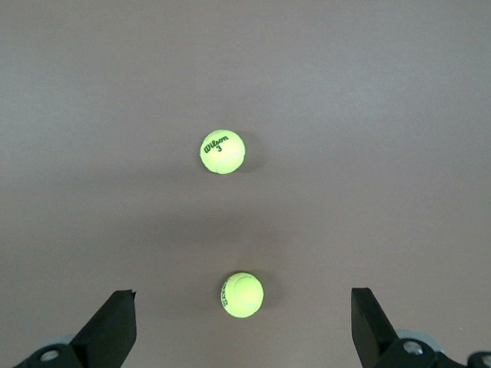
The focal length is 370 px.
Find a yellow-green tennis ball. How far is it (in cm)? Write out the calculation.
Pixel: (243, 290)
Edges: (242, 272), (242, 317)
Apparent size = 317 - 272 = 45 px
Actual size: about 6.6 cm
Distance from the camera = focal length * actual size / apparent size = 370 * 6.6 / 45 = 54.3 cm
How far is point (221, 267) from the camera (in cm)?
61.8
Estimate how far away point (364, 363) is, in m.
0.13
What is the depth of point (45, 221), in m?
0.62
